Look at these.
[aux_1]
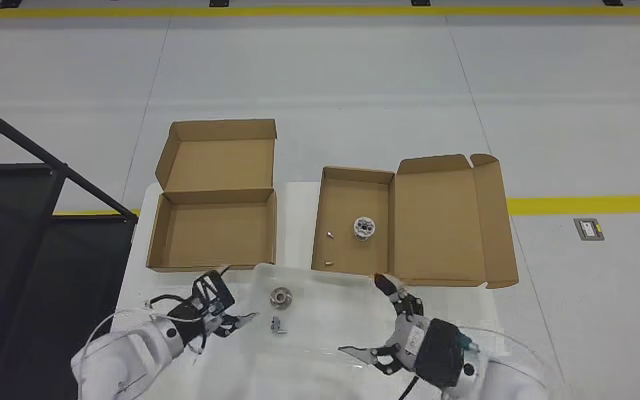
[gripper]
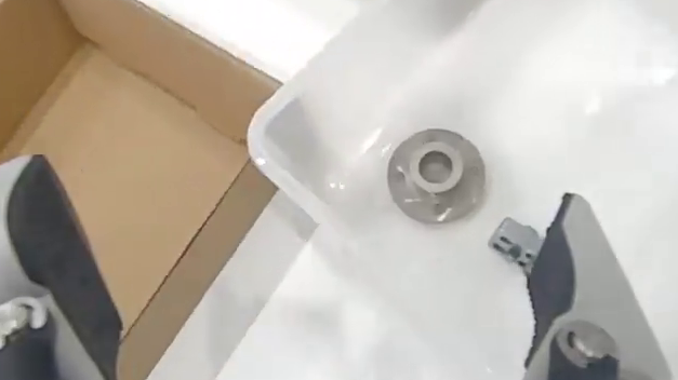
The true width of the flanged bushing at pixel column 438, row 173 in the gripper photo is 5.5 centimetres.
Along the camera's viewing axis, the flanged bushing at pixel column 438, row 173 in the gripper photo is 30.0 centimetres out.
